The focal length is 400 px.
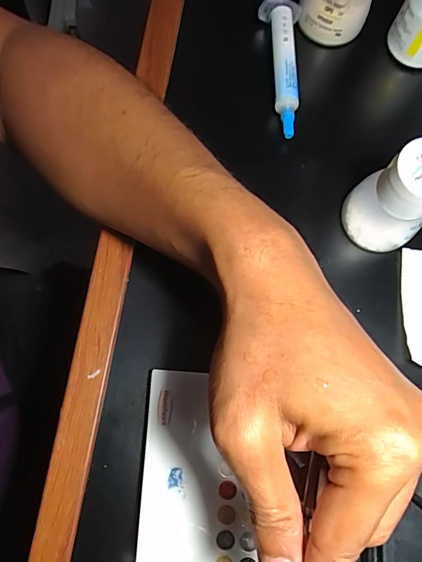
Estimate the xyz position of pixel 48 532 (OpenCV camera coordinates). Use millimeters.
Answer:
(-97, 151, 214)

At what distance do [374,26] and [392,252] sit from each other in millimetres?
166

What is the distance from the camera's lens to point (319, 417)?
0.441 ft

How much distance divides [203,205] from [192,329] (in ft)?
0.378

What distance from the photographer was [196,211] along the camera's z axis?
7.20 inches

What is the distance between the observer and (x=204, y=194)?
183 millimetres

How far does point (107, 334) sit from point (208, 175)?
0.125 m

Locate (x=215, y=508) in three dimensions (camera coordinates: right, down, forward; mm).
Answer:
(2, 137, 219)

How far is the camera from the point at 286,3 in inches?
12.47

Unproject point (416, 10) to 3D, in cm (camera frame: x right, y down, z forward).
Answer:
(13.5, -17.3, 30.2)

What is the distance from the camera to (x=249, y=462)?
0.139 metres

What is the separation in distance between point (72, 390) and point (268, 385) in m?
0.150

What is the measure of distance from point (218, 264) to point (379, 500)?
4.19 inches

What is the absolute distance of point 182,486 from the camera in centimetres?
22.1

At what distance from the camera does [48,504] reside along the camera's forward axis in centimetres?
22.0

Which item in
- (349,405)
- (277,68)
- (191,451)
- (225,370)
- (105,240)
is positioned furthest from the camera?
(277,68)

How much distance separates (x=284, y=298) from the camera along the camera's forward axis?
6.22 inches

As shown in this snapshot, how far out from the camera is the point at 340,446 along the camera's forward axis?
0.131 metres

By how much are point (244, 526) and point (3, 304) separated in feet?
1.374

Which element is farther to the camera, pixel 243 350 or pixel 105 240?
pixel 105 240

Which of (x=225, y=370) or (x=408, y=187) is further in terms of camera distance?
(x=408, y=187)

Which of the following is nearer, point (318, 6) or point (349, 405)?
point (349, 405)

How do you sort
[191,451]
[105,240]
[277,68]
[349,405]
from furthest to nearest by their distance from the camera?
[277,68] > [105,240] > [191,451] > [349,405]
